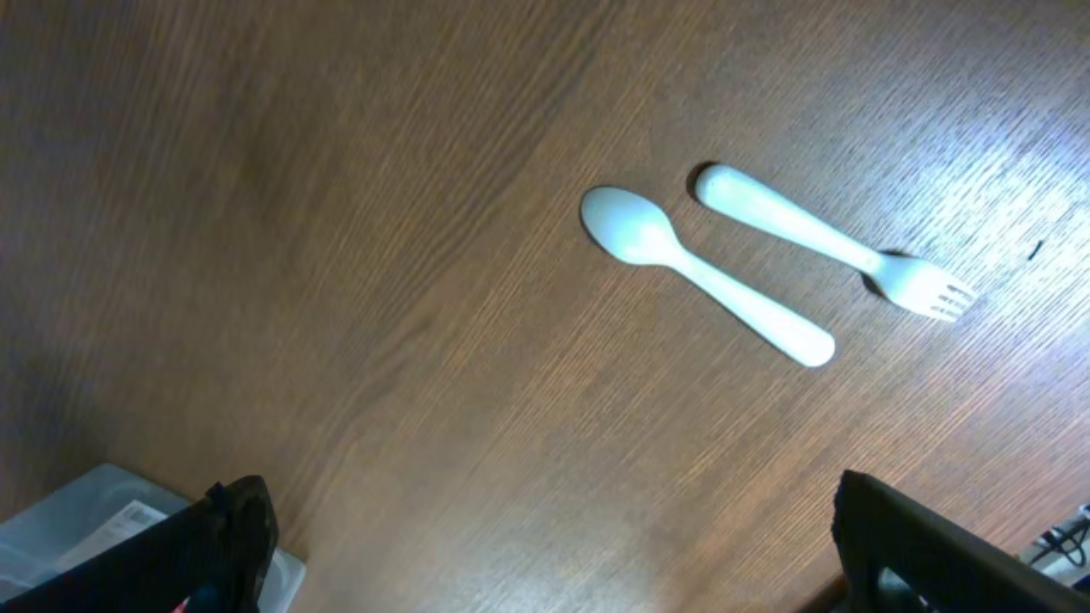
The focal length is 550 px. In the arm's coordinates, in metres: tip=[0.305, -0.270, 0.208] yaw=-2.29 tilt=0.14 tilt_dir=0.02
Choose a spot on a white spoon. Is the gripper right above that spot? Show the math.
White spoon: at (631, 229)
Spot straight below the gripper: (580, 241)
Error right in the picture ≈ 0.026 m
Error up in the picture ≈ 0.010 m
Picture right, in the arm's axes = (cos(yaw), sin(yaw)) = (cos(-2.29), sin(-2.29)) = (-0.659, -0.752)
Picture up, in the arm's axes = (-sin(yaw), cos(yaw)) = (0.752, -0.659)
Move = error right * picture right + error up * picture up = 0.026 * (-0.659, -0.752) + 0.010 * (0.752, -0.659) = (-0.010, -0.026) m
Target = tip + move = (0.305, -0.270) + (-0.010, -0.026) = (0.295, -0.296) m
Length of the move = sqrt((-0.010)^2 + (-0.026)^2) = 0.028 m
Lined up (within 0.02 m)? 0.028 >= 0.02, so no
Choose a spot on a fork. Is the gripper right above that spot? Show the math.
Fork: at (917, 286)
Spot straight below the gripper: (580, 241)
Error right in the picture ≈ 0.173 m
Error up in the picture ≈ -0.016 m
Picture right, in the arm's axes = (cos(yaw), sin(yaw)) = (cos(-2.29), sin(-2.29)) = (-0.659, -0.752)
Picture up, in the arm's axes = (-sin(yaw), cos(yaw)) = (0.752, -0.659)
Move = error right * picture right + error up * picture up = 0.173 * (-0.659, -0.752) + (-0.016) * (0.752, -0.659) = (-0.126, -0.120) m
Target = tip + move = (0.305, -0.270) + (-0.126, -0.120) = (0.179, -0.390) m
Length of the move = sqrt((-0.126)^2 + (-0.120)^2) = 0.174 m
Lined up (within 0.02 m)? 0.174 >= 0.02, so no
